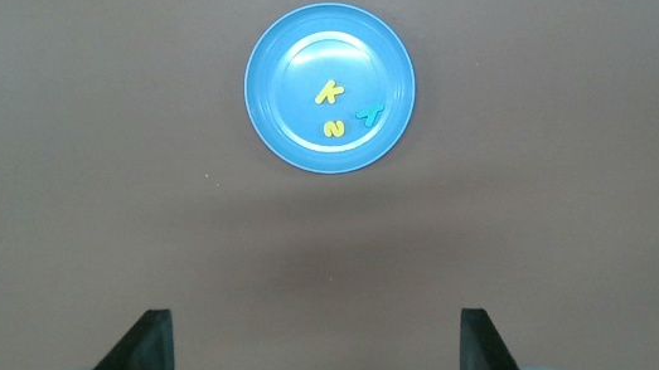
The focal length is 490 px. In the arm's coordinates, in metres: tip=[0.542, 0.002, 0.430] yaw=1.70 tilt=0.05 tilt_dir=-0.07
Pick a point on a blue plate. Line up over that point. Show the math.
Blue plate: pixel (329, 78)
Going straight down, the gripper lands at: (344, 137)
Offset right in the picture ≈ -0.016 m
Offset up in the picture ≈ 0.070 m
Picture right, in the arm's axes = (cos(yaw), sin(yaw)) = (cos(1.70), sin(1.70)) = (-0.129, 0.992)
Picture up, in the arm's axes = (-sin(yaw), cos(yaw)) = (-0.992, -0.129)
Move = offset right × picture right + offset up × picture up = -0.016 × (-0.129, 0.992) + 0.070 × (-0.992, -0.129) = (-0.067, -0.025) m
New position = tip + move = (0.542, 0.002) + (-0.067, -0.025) = (0.475, -0.023) m
Distance to move = √((-0.067)² + (-0.025)²) = 0.072 m
Lined up to begin with (within 0.02 m)? 0.072 ≥ 0.02, so no
